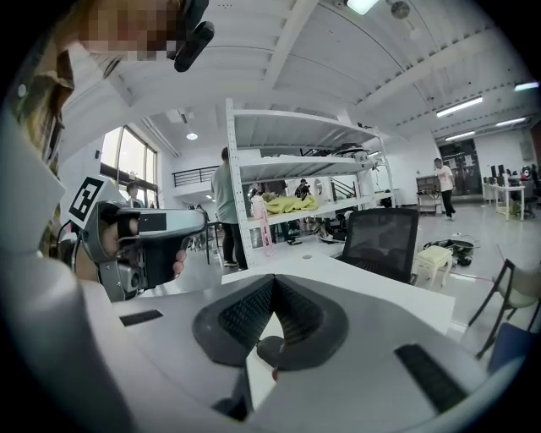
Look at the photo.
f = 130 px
> I'd like to know which is nearer the camera: the spot at (294, 161) or the spot at (268, 178).
The spot at (294, 161)
> please estimate depth for the spot at (183, 148)
Around 5.8 meters
> Range to the spot at (324, 129)?
Around 1.2 meters
> How far away from the viewer does the spot at (378, 223) sit?
Around 0.7 meters
> Range to the spot at (233, 97)?
Around 1.3 meters
